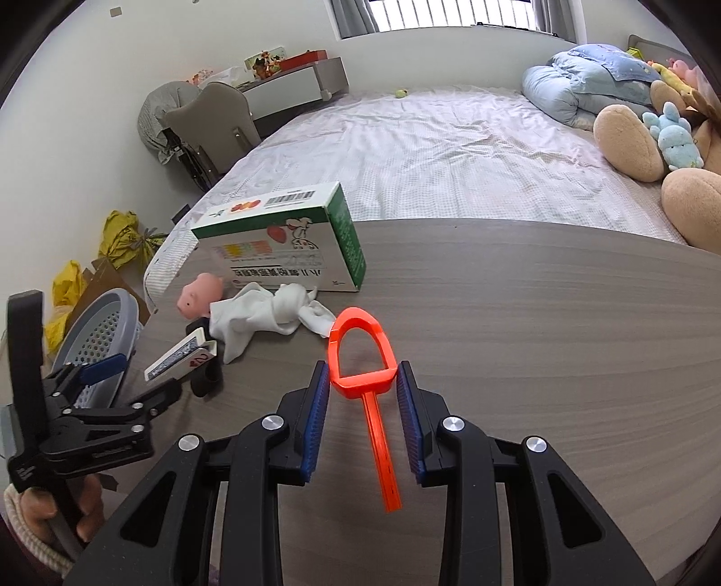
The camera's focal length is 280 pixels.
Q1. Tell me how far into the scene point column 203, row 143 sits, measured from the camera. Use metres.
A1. 1.020m.

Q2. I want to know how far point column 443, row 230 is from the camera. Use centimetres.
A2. 23.1cm.

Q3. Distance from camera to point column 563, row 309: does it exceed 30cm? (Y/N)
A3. N.

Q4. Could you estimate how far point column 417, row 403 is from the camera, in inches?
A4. 3.5in.

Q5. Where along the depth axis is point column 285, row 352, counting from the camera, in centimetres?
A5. 19.2cm.

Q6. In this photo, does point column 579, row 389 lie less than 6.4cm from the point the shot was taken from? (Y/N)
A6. N.

